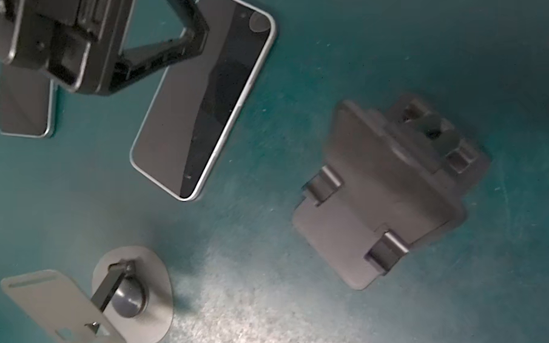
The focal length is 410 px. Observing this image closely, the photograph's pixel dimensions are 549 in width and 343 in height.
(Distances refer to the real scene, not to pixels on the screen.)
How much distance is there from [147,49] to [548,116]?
0.24m

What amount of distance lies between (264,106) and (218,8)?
0.08 m

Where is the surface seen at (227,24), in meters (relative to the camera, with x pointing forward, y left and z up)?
(0.327, 0.038, 0.106)

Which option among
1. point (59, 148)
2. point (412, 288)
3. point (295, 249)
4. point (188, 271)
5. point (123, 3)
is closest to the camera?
point (123, 3)

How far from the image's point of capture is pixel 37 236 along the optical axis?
0.37m

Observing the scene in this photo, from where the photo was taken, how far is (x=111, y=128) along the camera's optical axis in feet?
1.17

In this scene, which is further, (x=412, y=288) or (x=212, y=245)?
(x=212, y=245)

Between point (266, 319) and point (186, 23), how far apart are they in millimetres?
203

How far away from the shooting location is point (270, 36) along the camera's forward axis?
12.43 inches

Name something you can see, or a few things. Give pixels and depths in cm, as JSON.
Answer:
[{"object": "black stand", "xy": [387, 189], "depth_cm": 19.9}]

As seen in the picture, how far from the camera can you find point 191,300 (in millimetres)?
322

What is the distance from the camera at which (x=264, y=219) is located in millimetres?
312

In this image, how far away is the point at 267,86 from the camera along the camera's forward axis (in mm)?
320

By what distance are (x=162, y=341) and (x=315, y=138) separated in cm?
20.0

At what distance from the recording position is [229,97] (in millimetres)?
323

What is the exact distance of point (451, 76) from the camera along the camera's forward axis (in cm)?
28.7

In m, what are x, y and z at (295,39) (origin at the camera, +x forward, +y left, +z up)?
(0.317, -0.013, 0.090)
